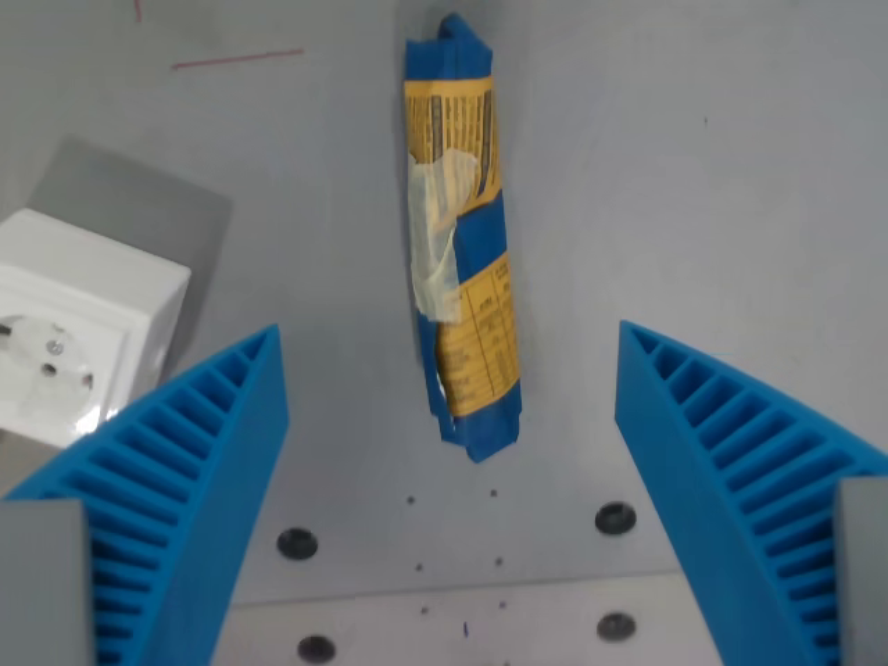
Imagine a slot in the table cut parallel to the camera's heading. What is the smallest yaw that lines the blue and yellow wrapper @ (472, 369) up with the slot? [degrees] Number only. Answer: 7
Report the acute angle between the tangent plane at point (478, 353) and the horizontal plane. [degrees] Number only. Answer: 35
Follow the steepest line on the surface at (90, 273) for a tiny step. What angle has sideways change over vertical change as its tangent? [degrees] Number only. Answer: 2
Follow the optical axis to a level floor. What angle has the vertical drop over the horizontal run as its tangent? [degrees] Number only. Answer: 67
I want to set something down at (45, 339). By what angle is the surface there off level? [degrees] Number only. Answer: 10
